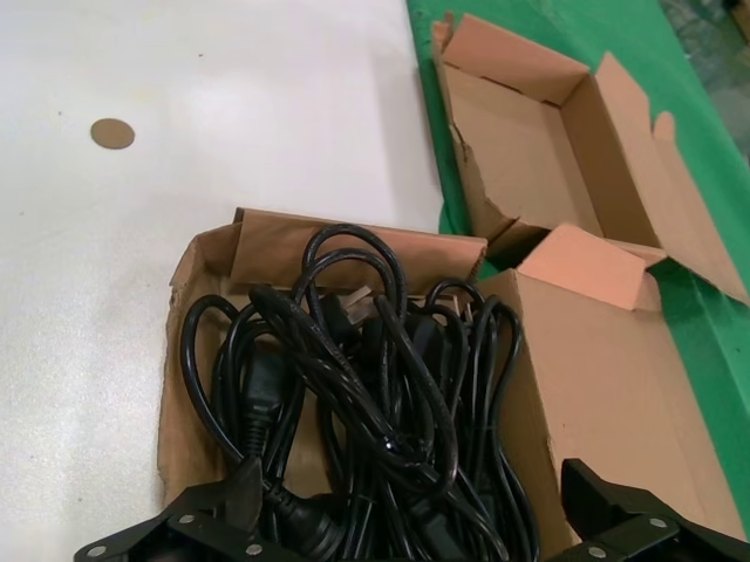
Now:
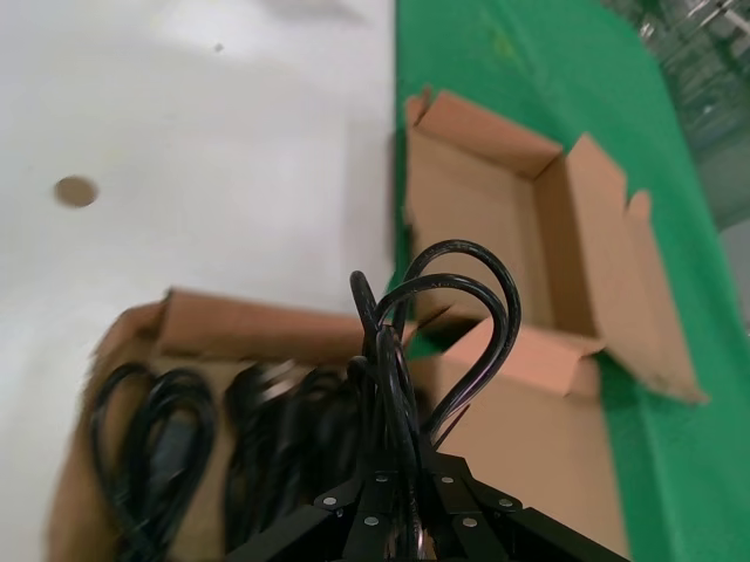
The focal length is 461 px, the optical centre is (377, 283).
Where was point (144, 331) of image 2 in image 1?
[212, 265]
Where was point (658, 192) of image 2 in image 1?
[678, 116]
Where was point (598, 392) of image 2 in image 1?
[659, 307]
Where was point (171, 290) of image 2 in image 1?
[239, 212]
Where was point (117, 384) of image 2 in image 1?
[198, 316]
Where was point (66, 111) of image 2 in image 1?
[87, 54]
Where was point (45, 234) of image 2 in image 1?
[88, 178]
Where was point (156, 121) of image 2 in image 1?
[181, 61]
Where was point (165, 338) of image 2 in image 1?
[236, 269]
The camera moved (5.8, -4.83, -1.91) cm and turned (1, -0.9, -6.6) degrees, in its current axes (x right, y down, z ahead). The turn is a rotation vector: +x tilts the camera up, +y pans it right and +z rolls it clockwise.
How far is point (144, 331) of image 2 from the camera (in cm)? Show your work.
Same point in image 1: (212, 265)
Lens distortion: small
Without the rotation = (212, 265) rotated by (-1, 0.9, 6.6) degrees = (223, 255)
Parallax in x = 223 − 144 = 79 px
Pixels from centre = 223 − 377 = -154 px
Depth = (focal length × move right − pixels from centre × move ahead) ÷ parallax = (461 × 5.8 − (-154) × (-1.91)) ÷ 79 = (2673.8 − 294.14) ÷ 79 = 2379.66 ÷ 79 = 30.1 cm
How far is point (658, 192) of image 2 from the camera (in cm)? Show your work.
Same point in image 1: (678, 116)
Lens distortion: small
Without the rotation = (678, 116) rotated by (-1, 0.9, 6.6) degrees = (704, 159)
Parallax in x = 704 − 658 = 46 px
Pixels from centre = 704 − 377 = 327 px
Depth = (focal length × move right − pixels from centre × move ahead) ÷ parallax = (461 × 5.8 − 327 × (-1.91)) ÷ 46 = (2673.8 − (-624.57)) ÷ 46 = 3298.37 ÷ 46 = 71.7 cm
